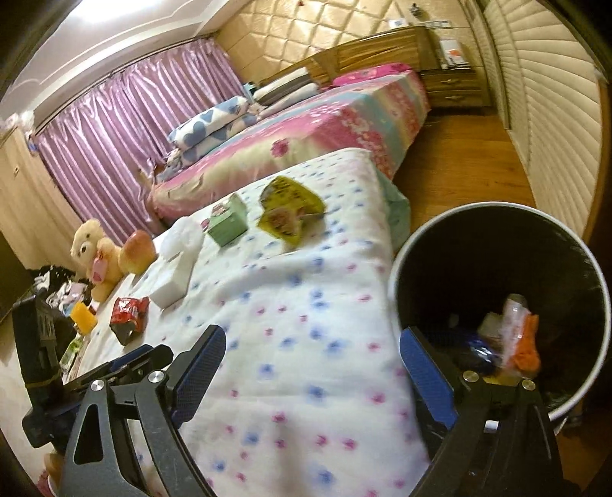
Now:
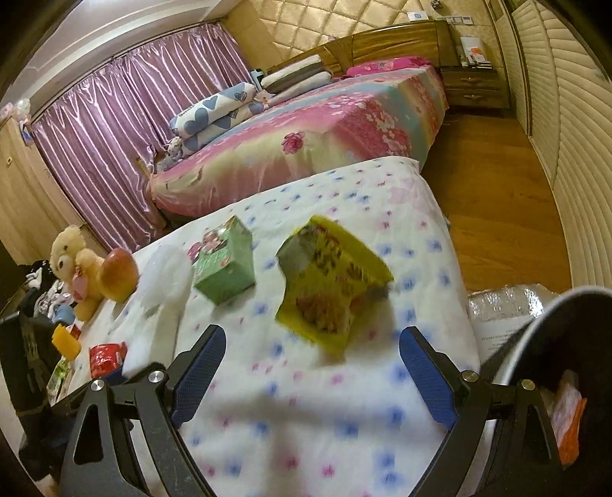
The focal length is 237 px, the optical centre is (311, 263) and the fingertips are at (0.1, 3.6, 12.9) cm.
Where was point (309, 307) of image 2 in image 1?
[275, 220]
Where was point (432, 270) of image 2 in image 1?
[352, 201]
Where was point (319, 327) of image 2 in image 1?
[282, 231]
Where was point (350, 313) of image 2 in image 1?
[299, 222]
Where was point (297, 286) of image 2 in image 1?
[268, 207]
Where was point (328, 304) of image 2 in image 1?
[285, 216]
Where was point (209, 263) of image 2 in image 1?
[217, 219]
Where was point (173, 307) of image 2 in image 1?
[189, 254]
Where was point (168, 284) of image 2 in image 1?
[186, 240]
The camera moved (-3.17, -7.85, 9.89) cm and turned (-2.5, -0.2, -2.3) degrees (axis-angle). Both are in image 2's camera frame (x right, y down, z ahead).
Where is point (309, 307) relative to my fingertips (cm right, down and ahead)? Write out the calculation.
Match in image 1: (275, 220)
Lens distortion: small
With the camera's turn undone = (275, 220) rotated by (2.5, 0.2, 2.3) degrees = (278, 208)
Shift in y = 208 - 307 = -99 px
Pixels from centre = 208 - 263 = -55 px
Depth = (focal length * move down - pixels from centre * move ahead) / shift = (237 * (-7.85) - (-55) * 9.89) / (-99) = (-1860.45 - (-543.95)) / (-99) = -1316.5 / (-99) = 13.3 cm
Right of the camera = (x - centre x) * depth / focal length = (309 - 311) * 13.3 / 237 = -0.1 cm
Down from the camera = (y - centre y) * depth / focal length = (307 - 263) * 13.3 / 237 = 2.5 cm
From the fingertips = (right, down, depth) - fingertips = (-0.1, 2.5, 13.3) - (0.1, 3.6, 12.9) = (-0.2, -1.1, 0.4) cm
Between the fingers? maybe
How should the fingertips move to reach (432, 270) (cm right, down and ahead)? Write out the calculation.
Match in image 1: (352, 201)
Lens distortion: small
With the camera's turn undone = (352, 201) rotated by (2.5, 0.2, 2.3) degrees = (356, 192)
Shift in y = 192 - 270 = -78 px
Pixels from centre = 192 - 263 = -71 px
Depth = (focal length * move down - pixels from centre * move ahead) / shift = (237 * (-7.85) - (-71) * 9.89) / (-78) = (-1860.45 - (-702.19)) / (-78) = -1158.26 / (-78) = 14.8 cm
Right of the camera ≈ 8.3 cm
Down from the camera ≈ 0.5 cm
From the fingertips = (right, down, depth) - fingertips = (8.3, 0.5, 14.8) - (0.1, 3.6, 12.9) = (8.2, -3.1, 1.9) cm
Between the fingers? no
